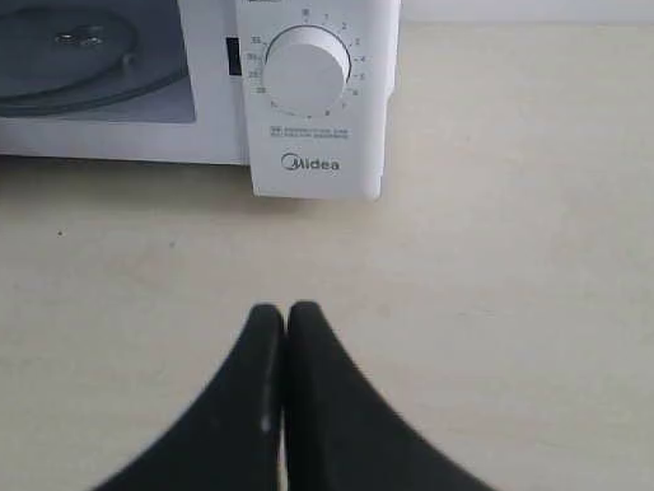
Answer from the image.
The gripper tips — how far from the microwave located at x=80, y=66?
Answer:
391 mm
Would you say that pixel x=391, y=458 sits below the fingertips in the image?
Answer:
yes
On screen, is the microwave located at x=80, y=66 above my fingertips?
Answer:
yes
